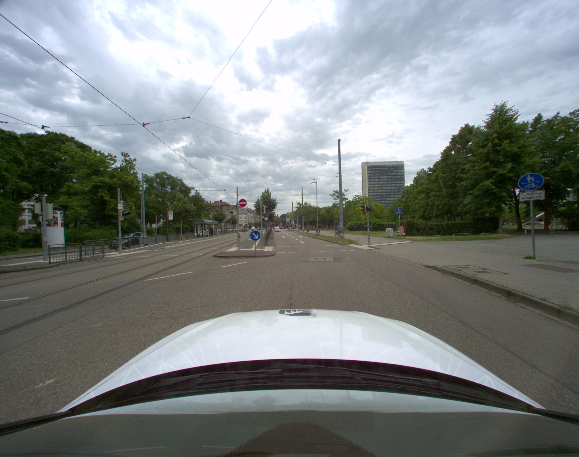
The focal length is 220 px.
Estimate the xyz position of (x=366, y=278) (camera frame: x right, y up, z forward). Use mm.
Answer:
(2169, -1522, 6469)

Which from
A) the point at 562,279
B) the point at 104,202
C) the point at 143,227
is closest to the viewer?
the point at 562,279

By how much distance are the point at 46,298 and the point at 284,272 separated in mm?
6092

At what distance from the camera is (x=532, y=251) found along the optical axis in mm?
9578

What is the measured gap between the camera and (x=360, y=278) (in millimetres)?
6497

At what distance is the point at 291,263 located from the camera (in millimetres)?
9479

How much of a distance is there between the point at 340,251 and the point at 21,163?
22873mm

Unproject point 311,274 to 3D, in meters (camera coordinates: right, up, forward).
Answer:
(0.58, -1.53, 7.11)

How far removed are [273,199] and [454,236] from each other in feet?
66.6

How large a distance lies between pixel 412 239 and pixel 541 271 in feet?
40.0

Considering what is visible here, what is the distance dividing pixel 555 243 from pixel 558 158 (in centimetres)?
1379

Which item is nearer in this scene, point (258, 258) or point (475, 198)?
point (258, 258)

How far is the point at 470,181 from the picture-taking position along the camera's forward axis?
21.3 metres

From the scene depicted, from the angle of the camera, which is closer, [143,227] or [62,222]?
[62,222]

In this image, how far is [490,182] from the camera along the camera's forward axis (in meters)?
18.8

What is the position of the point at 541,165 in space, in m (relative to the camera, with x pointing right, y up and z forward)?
(24.59, 6.09, 21.49)

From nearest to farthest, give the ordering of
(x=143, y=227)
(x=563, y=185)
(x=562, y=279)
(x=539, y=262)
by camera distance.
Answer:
(x=562, y=279)
(x=539, y=262)
(x=563, y=185)
(x=143, y=227)

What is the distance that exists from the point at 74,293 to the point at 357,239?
813 inches

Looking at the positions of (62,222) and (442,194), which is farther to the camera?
(442,194)

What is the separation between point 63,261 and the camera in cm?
1060

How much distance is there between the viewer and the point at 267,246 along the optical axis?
17104mm

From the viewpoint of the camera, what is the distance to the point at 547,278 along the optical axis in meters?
5.17

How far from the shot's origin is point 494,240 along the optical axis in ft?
51.9
